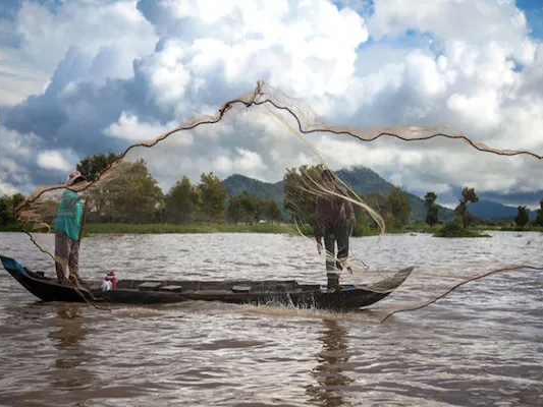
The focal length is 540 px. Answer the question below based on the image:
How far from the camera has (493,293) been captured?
13.6m

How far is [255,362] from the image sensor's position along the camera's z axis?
21.8ft

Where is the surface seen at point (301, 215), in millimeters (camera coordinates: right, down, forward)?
(452, 179, 8276)

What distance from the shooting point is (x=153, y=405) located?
5.09 m

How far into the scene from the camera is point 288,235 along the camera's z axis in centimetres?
904

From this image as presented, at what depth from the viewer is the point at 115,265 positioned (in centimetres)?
2057

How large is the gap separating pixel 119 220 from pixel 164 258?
13.9m

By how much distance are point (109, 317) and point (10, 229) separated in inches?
2220

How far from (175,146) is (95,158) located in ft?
67.3

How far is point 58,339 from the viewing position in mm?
7736

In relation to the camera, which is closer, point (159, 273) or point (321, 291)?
point (321, 291)

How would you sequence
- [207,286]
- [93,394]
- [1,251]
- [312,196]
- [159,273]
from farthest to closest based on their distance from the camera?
[1,251], [159,273], [207,286], [312,196], [93,394]

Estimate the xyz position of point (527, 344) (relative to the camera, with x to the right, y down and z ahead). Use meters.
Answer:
(3.77, 2.08, 8.00)

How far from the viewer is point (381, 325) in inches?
361

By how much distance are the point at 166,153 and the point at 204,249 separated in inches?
911

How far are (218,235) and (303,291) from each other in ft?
167

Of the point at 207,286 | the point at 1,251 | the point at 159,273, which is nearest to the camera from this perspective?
the point at 207,286

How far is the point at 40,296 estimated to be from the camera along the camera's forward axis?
1105 cm

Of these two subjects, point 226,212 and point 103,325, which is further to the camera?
point 226,212

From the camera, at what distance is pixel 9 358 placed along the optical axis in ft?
21.9

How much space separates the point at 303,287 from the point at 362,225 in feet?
9.86

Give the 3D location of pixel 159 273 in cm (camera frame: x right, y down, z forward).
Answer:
(-366, 228, 1765)

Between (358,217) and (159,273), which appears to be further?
(159,273)
